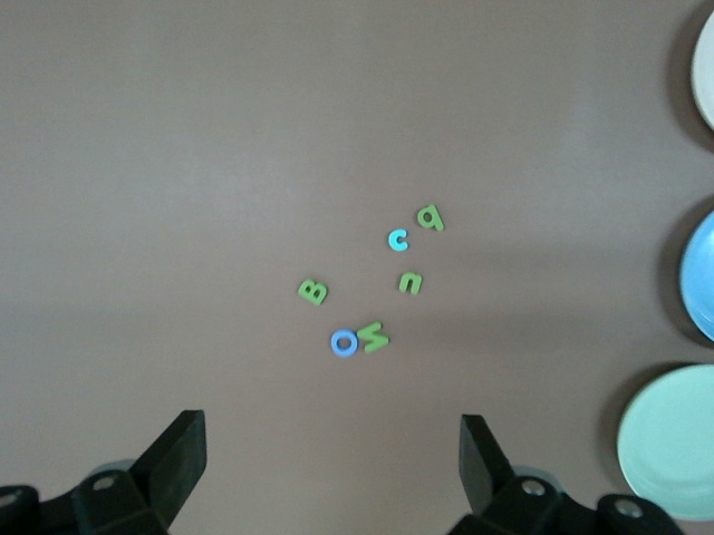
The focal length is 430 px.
- How far left/right must the TCP travel to sit in line with the green letter at x=310, y=290? Tell me briefly.
- 0.051 metres to the left.
- if the hand moves 0.6 metres straight ahead, does it still fall short of the green letter at x=310, y=290
True or false?
- False.
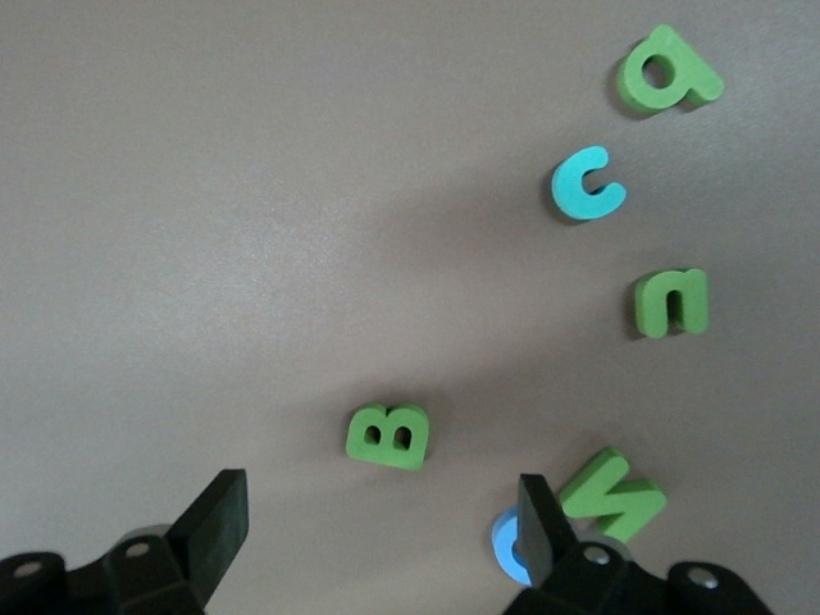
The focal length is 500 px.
- How far left/right must the TCP travel to sit in line with the green letter at x=693, y=80? Tell me briefly.
- 0.107 metres to the right.
